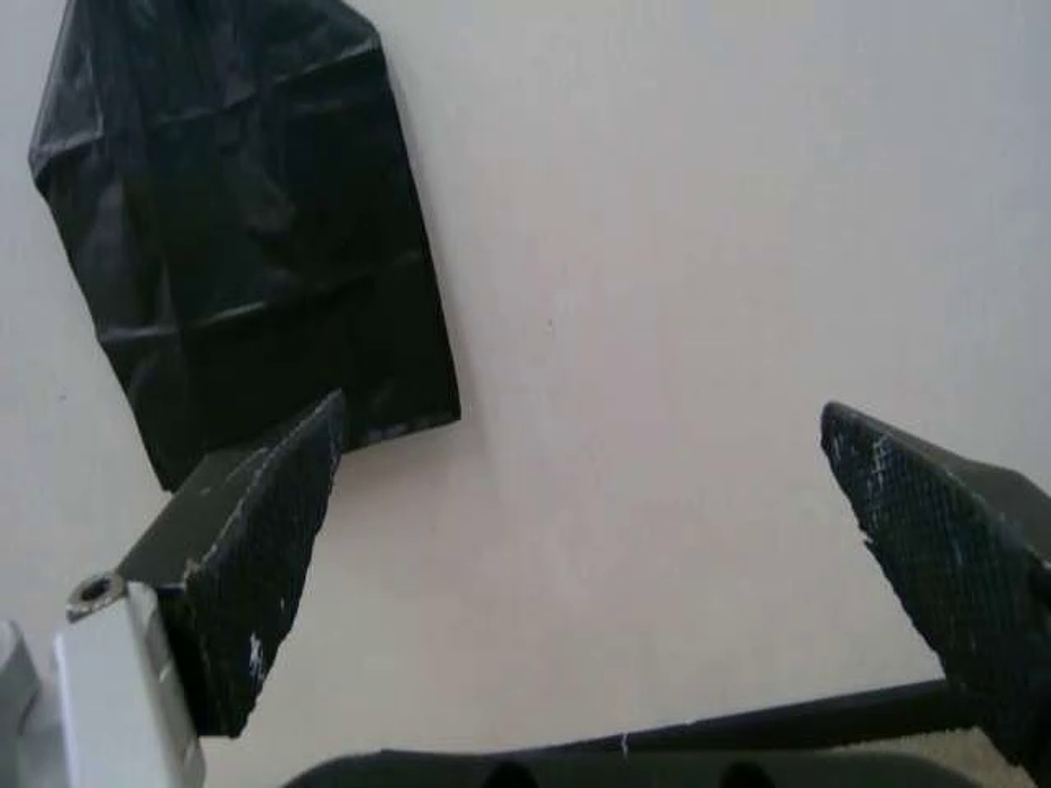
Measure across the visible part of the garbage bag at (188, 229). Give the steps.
Physical size ≈ 29.9 cm
Edge pixels: (69, 258), (411, 176)
Size in the image = sqrt((411 - 69)^2 + (258 - 176)^2) = 352 px
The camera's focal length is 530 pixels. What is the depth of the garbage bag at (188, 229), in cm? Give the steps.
Distance = focal length * physical size / size in the image = 530 * 29.9 / 352 = 45.0 cm
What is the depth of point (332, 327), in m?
0.461
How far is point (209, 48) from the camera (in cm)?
40.4
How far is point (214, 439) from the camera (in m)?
0.484
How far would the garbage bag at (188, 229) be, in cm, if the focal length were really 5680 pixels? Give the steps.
Distance = focal length * physical size / size in the image = 5680 * 29.9 / 352 = 482.5 cm
